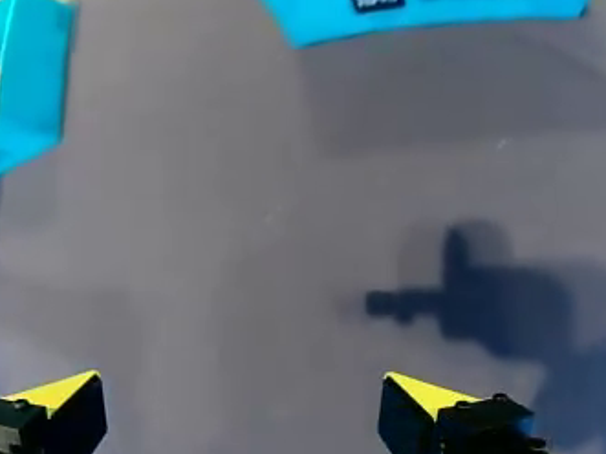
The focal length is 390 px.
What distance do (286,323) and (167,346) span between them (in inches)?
6.42

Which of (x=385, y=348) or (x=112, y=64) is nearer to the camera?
(x=385, y=348)

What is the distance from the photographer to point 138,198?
0.473m

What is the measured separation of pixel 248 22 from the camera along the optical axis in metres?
0.446

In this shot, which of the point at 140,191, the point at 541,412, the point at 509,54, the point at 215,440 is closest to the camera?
the point at 541,412

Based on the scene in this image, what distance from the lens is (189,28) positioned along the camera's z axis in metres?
0.473

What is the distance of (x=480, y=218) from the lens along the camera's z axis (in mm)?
357

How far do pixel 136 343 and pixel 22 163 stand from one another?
1.358ft

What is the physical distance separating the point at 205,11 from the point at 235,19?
5.4 centimetres

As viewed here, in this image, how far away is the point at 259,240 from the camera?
42.1cm

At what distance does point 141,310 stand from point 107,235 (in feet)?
0.392

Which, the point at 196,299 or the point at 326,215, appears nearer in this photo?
the point at 326,215

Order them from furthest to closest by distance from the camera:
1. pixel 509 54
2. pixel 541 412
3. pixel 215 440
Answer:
pixel 215 440 > pixel 509 54 > pixel 541 412

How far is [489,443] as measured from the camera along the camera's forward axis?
0.068 metres

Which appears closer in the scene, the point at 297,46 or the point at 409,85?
the point at 409,85

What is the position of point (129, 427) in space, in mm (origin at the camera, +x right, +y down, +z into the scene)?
(-239, 288, 454)

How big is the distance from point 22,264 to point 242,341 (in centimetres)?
44.5

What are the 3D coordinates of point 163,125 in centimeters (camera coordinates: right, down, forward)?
(-17.9, -13.6, 47.0)

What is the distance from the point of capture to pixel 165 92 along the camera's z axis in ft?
1.556

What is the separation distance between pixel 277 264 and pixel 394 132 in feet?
0.616

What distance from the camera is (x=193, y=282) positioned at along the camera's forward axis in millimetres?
440

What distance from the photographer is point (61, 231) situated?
1.692 ft

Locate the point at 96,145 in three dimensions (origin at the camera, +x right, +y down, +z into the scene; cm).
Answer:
(-30.4, -12.5, 50.5)
